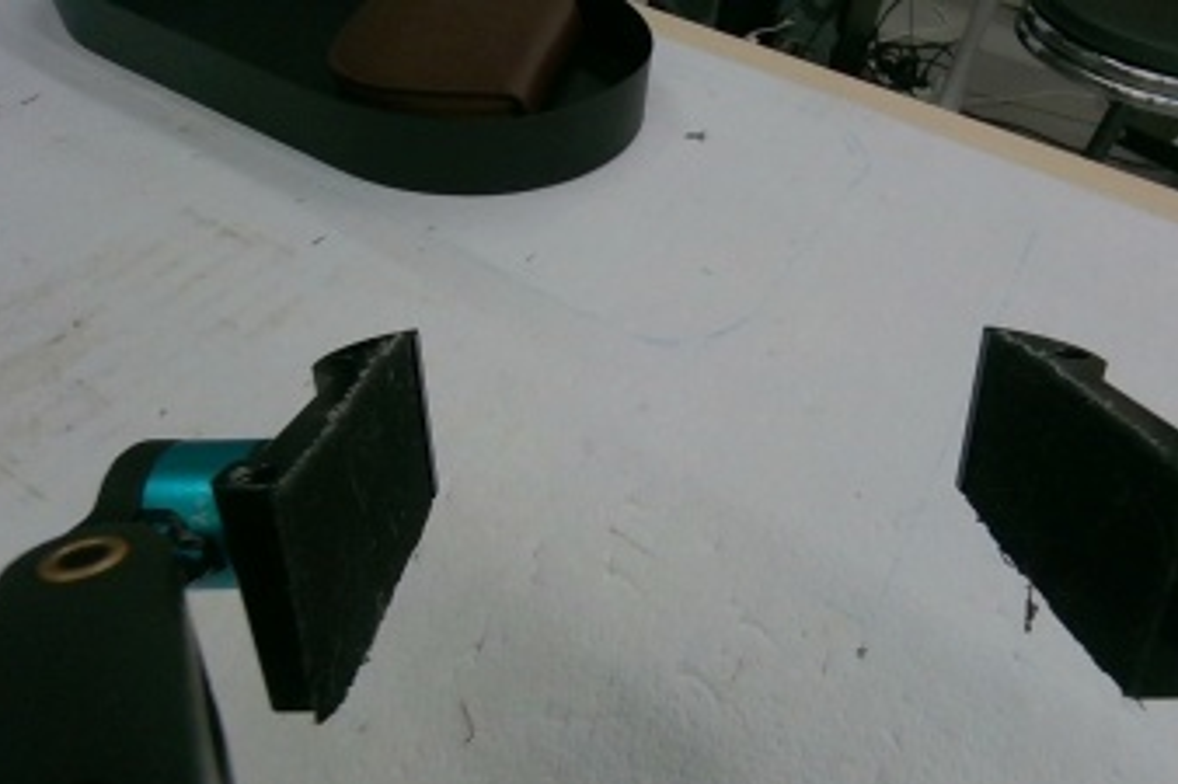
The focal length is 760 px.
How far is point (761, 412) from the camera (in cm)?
22.2
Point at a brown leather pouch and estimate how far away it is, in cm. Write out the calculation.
Pixel: (430, 57)
Endpoints: (329, 59), (566, 59)
Size in pixels = 566 - 329 = 237 px
True size ~ 9.4 cm
Depth = focal length * true size / size in pixels = 760 * 9.4 / 237 = 30.1 cm
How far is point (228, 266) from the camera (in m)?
0.242
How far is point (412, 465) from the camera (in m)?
0.108
